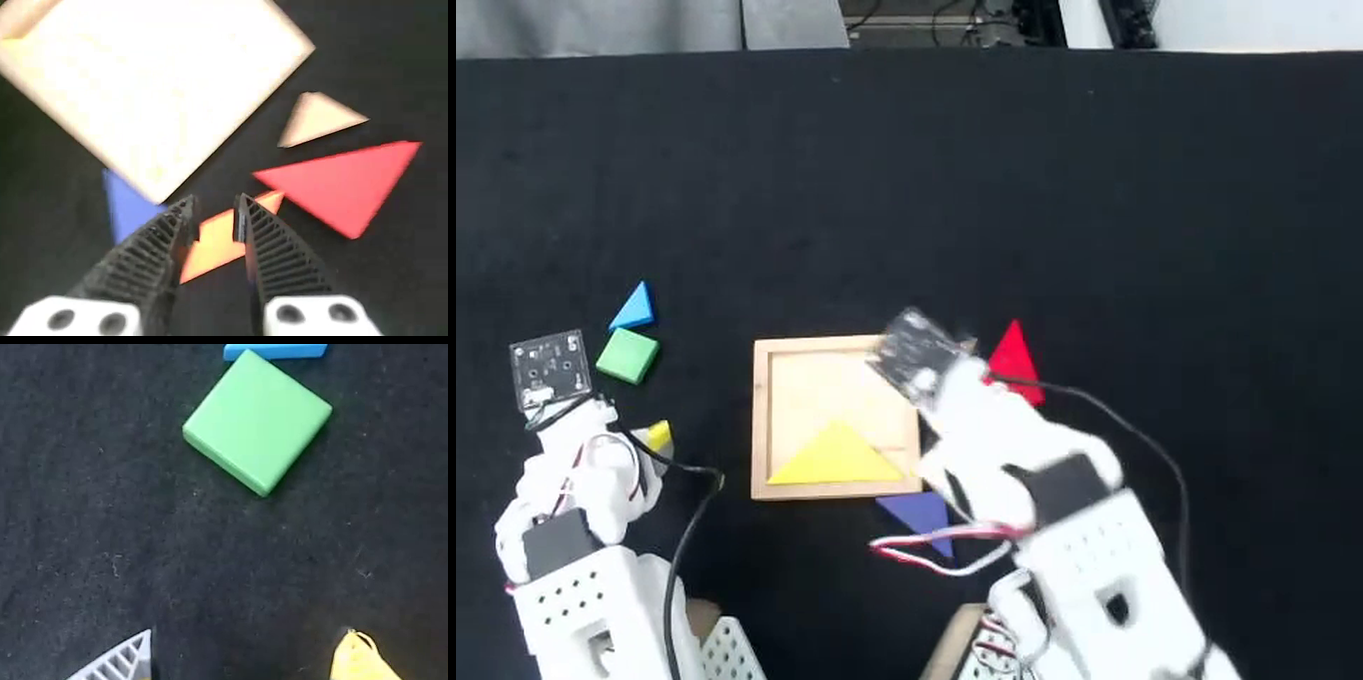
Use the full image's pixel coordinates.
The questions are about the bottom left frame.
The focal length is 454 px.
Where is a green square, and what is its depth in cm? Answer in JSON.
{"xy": [257, 421], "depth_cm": 15.0}
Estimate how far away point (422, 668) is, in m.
0.142
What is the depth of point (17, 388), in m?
0.168
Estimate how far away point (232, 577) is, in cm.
15.1
